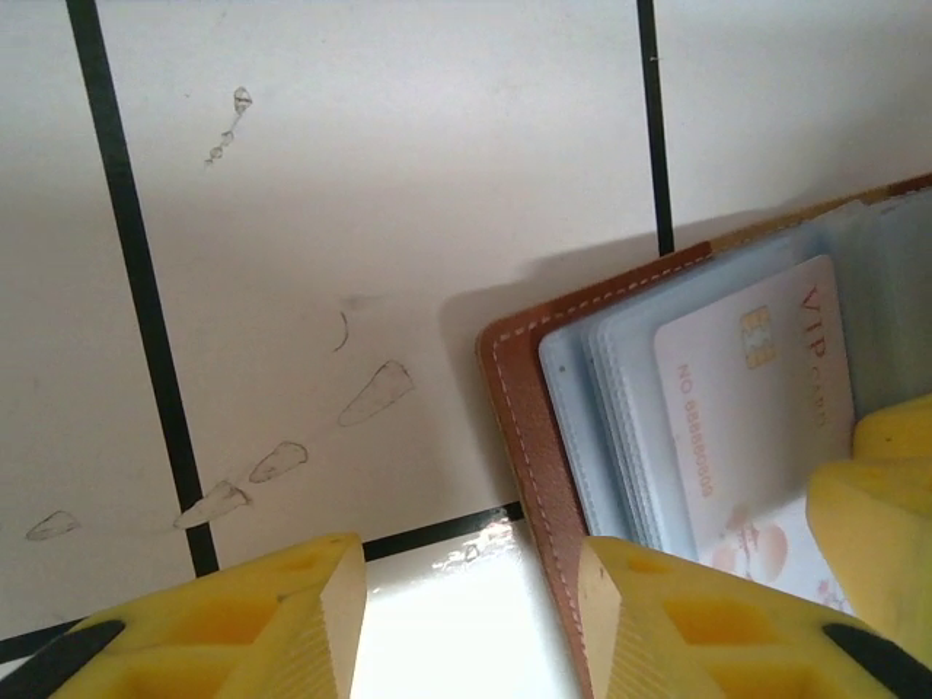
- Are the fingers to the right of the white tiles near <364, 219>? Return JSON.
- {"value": true}
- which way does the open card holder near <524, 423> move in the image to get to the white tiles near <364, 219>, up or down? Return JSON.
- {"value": "up"}
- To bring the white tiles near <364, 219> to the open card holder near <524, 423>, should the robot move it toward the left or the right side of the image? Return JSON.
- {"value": "right"}
